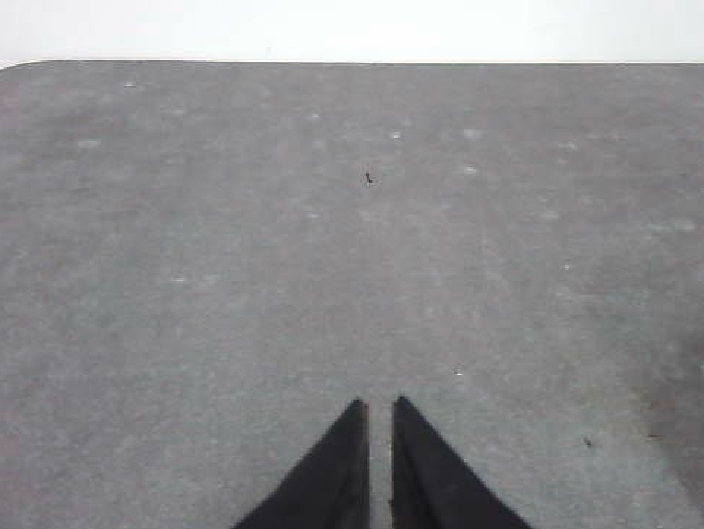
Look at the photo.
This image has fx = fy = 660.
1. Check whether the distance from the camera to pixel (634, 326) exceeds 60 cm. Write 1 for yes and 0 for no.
0
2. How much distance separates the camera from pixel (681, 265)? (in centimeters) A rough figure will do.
38 cm
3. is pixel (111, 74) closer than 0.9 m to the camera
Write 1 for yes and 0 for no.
1
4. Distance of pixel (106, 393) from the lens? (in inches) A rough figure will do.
12 in
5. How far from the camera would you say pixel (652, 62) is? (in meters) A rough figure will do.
0.73 m
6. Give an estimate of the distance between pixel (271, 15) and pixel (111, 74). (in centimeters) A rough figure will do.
17 cm
